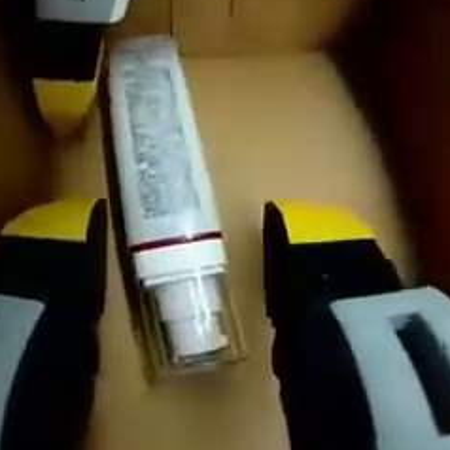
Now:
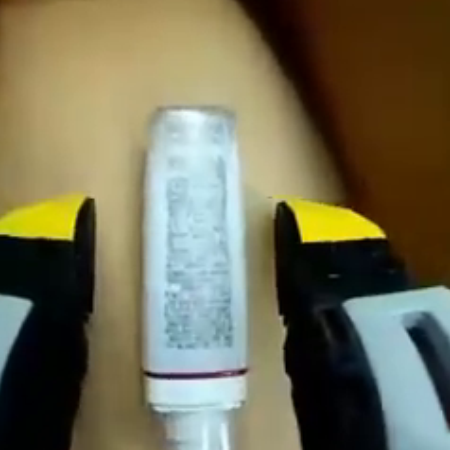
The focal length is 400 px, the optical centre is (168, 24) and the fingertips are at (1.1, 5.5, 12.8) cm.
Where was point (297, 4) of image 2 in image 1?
[406, 90]
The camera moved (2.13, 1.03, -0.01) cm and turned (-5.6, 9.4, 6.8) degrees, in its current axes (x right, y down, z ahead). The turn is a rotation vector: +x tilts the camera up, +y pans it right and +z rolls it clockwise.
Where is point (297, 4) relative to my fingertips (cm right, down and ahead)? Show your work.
Same point in image 1: (406, 90)
Lens distortion: too large to triangulate
Depth by eye ≈ 16.0 cm
Right of the camera ≈ 5.4 cm
Down from the camera ≈ -0.8 cm
Offset = (right, down, depth) − fingertips = (5.4, -0.8, 16.0) − (1.1, 5.5, 12.8) = (4.3, -6.3, 3.2) cm
Between the fingers? no
